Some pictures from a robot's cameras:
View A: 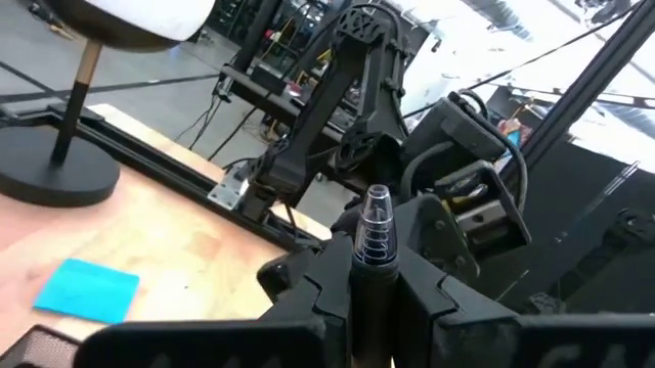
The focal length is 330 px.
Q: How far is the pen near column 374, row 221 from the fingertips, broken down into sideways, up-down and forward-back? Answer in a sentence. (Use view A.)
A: For the jaws to reach the pen near column 374, row 221, they need to travel 0.0 cm to the right, 2.2 cm up and 2.7 cm back.
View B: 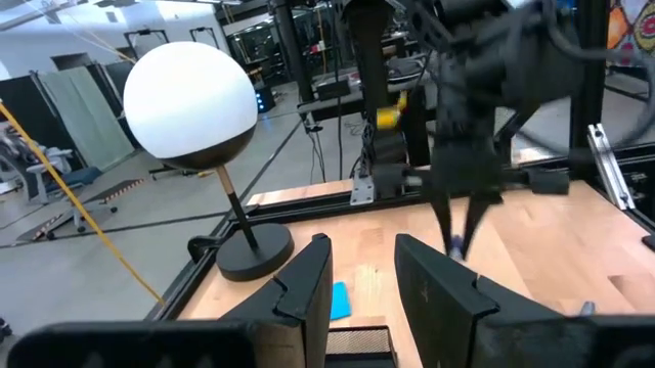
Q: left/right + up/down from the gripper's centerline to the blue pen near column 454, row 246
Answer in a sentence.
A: The sideways and vertical offset from the gripper's axis to the blue pen near column 454, row 246 is 12.6 cm to the right and 13.0 cm down.
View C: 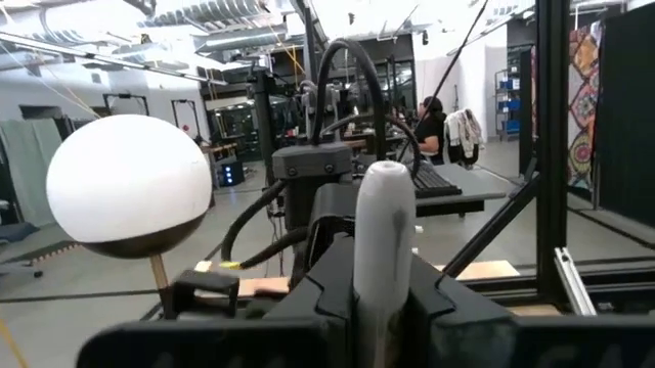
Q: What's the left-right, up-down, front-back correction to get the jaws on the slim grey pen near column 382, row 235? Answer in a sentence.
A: Using the gripper's own axes, the move from the fingertips to the slim grey pen near column 382, row 235 is 0.0 cm to the right, 2.4 cm up and 3.8 cm back.
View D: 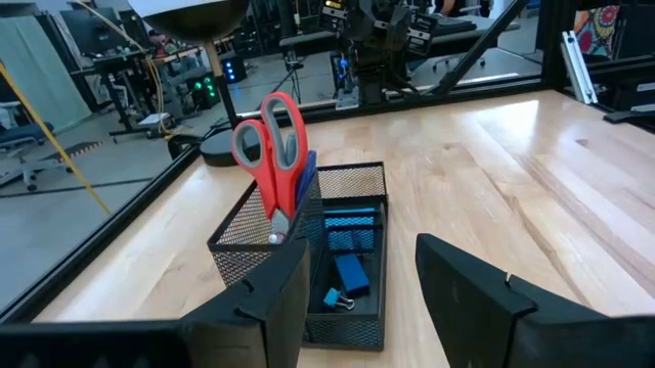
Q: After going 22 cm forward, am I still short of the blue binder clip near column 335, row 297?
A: No.
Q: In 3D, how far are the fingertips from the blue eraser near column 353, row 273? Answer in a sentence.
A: The gap from the gripper tips to the blue eraser near column 353, row 273 is around 20.4 cm.
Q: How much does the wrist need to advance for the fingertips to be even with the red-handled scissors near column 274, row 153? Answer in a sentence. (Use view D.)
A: The axial distance from the jaws to the red-handled scissors near column 274, row 153 is 17.1 cm.
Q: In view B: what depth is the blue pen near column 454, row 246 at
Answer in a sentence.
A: The blue pen near column 454, row 246 has a depth from the camera of 36.2 cm.
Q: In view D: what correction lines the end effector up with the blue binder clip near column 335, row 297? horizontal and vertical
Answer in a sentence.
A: To line the gripper up with the blue binder clip near column 335, row 297, it should move 0.7 cm to the left and 13.0 cm down.
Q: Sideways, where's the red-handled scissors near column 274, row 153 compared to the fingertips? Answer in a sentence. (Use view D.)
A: With respect to the gripper tips, the lateral displacement of the red-handled scissors near column 274, row 153 is 5.7 cm to the left.
